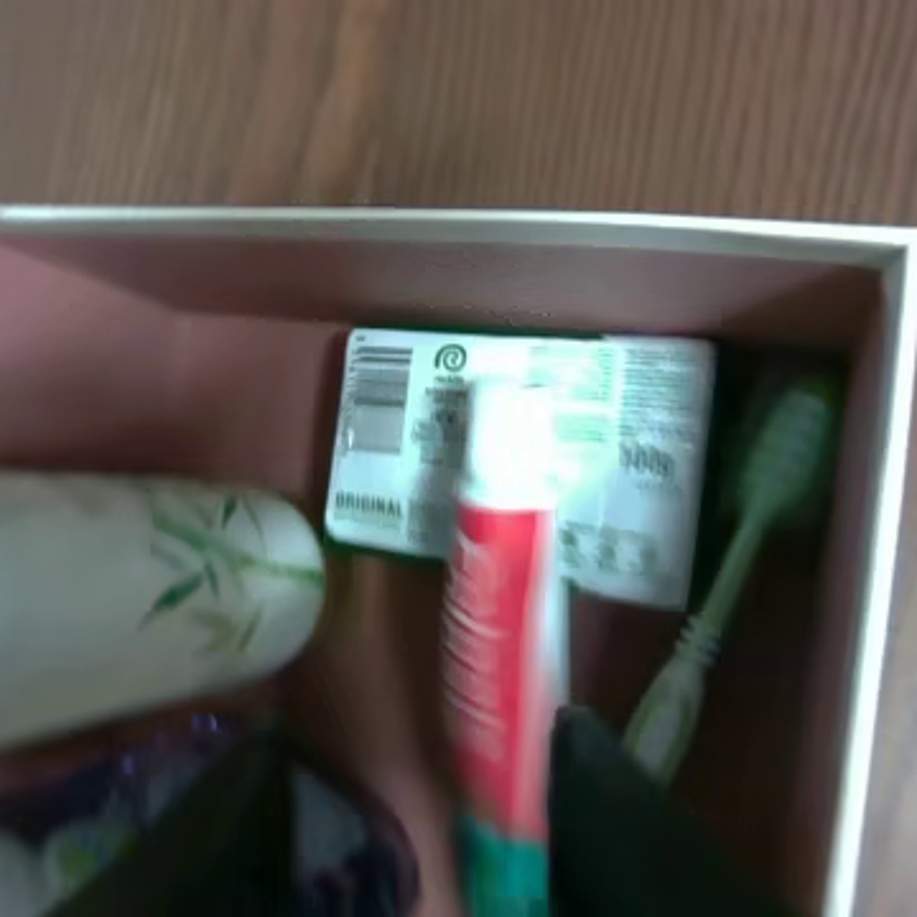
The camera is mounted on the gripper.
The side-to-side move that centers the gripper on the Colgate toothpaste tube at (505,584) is 2.2 cm to the right.
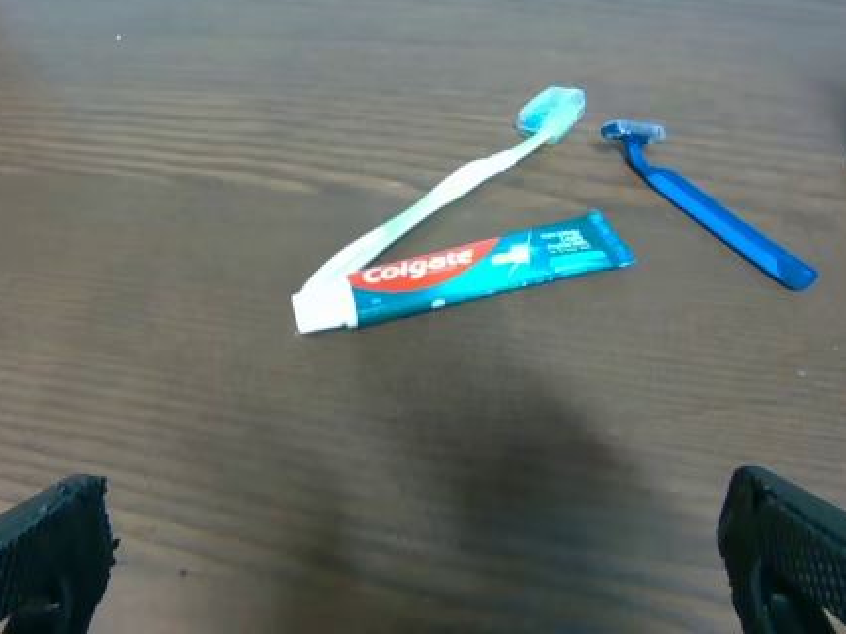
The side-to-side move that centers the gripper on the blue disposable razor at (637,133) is 11.7 cm to the right.
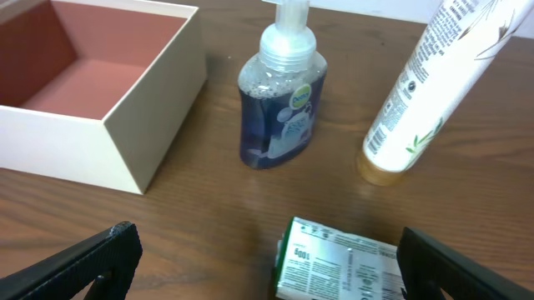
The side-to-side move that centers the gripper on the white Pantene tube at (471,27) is 11.4 cm to the right.
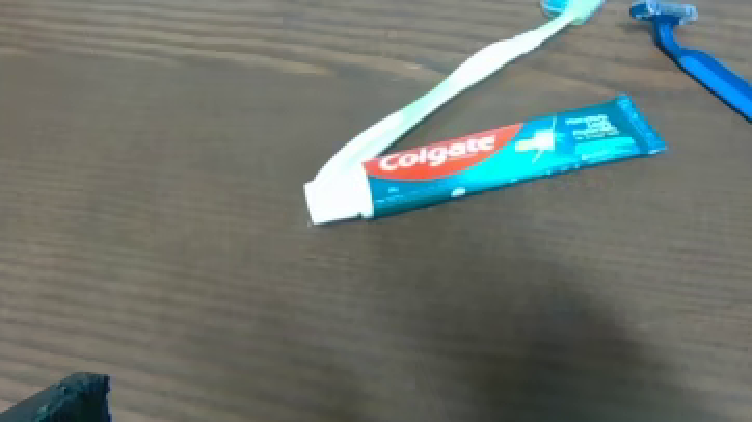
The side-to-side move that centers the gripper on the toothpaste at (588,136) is 6.9 cm to the right.
